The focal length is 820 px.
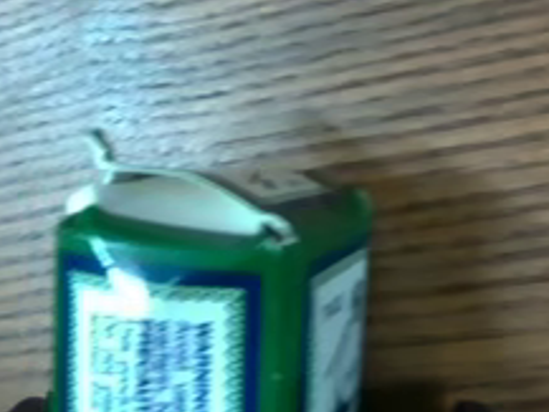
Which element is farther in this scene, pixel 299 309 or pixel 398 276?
pixel 398 276

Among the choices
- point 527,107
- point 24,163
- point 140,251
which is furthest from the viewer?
point 24,163

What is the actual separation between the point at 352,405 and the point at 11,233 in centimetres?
6.1

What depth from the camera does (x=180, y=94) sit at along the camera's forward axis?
0.11 metres

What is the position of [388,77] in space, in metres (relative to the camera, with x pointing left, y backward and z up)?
(-0.014, -0.103, 0.016)

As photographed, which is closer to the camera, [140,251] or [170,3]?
[140,251]

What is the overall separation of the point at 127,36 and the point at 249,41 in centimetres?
1.9

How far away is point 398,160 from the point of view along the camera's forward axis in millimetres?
103

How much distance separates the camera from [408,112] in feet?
0.34

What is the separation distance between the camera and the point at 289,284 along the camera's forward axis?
0.07 m

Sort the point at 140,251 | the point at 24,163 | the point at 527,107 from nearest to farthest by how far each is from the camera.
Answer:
the point at 140,251
the point at 527,107
the point at 24,163

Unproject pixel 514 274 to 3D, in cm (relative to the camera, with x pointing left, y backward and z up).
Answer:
(-2.9, -10.0, -0.8)

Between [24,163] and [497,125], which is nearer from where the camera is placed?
[497,125]

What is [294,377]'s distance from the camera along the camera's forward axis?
0.08 meters

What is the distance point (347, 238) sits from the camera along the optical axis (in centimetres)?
8.4

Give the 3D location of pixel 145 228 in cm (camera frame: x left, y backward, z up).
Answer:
(1.2, -7.5, -0.2)

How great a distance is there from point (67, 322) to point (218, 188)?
0.02m

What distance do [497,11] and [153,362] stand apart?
58 mm

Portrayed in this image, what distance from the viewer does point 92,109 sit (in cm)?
11.8

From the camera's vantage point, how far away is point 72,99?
11.9 cm

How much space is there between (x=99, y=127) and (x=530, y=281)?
0.06 meters

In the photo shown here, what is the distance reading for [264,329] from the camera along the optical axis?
0.07 m
